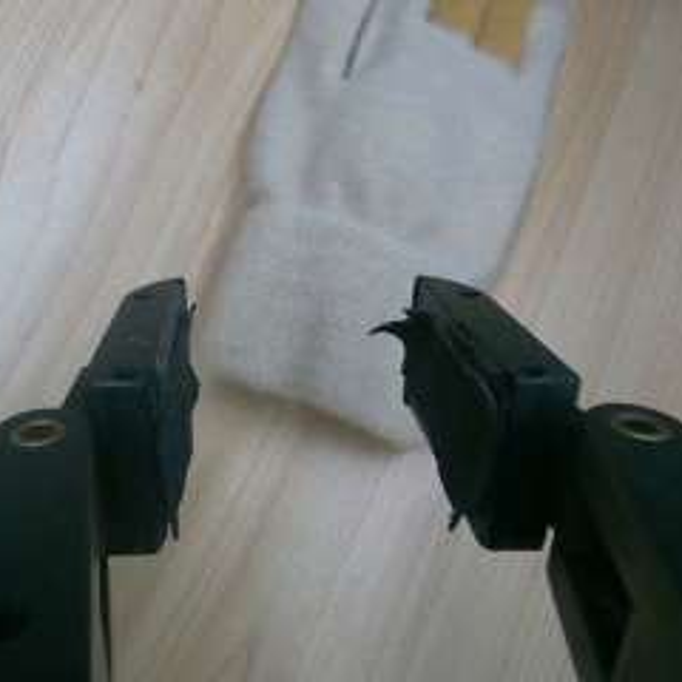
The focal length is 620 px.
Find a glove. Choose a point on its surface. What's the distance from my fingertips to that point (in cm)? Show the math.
Where the fingertips would meet: pixel (286, 314), depth ≈ 10.8 cm
Glove: pixel (402, 120), depth ≈ 18.4 cm
Ahead = object depth − fingertip depth = 18.4 − 10.8 = 7.6 cm
Right of the fingertips ≈ 3.8 cm
Down from the fingertips ≈ -6.1 cm
Straight-line distance = √(ahead² + right² + down²) = √(7.6² + 3.8² + (-6.1)²) = 10.5 cm
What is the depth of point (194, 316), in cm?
18.5
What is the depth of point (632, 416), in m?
0.07
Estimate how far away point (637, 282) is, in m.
0.21
